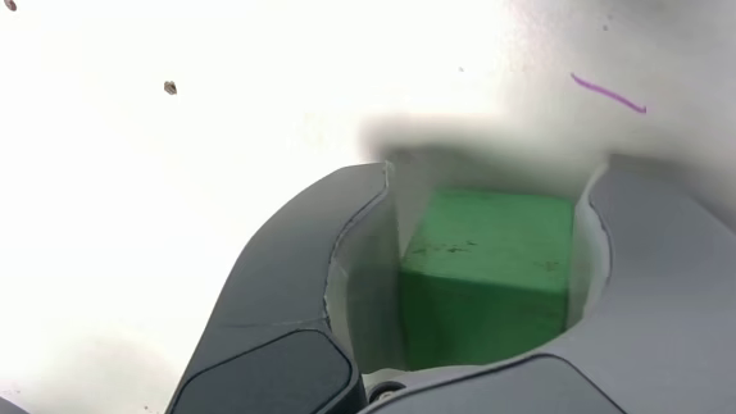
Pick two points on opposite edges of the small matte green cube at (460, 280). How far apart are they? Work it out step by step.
Actual span ≈ 3.9 cm
Edges: (400, 277), (567, 287)
Span in pixels = √((567 - 400)² + (287 - 277)²) = 167 px
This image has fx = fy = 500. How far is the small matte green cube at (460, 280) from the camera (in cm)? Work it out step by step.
Depth = focal length · actual span / span in pixels = 500 · 3.9 / 167 = 11.7 cm
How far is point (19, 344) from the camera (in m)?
0.298
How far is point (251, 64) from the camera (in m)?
0.149
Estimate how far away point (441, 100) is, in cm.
13.9
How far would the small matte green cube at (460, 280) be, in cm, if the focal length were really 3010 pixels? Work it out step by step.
Depth = focal length · actual span / span in pixels = 3010 · 3.9 / 167 = 70.3 cm
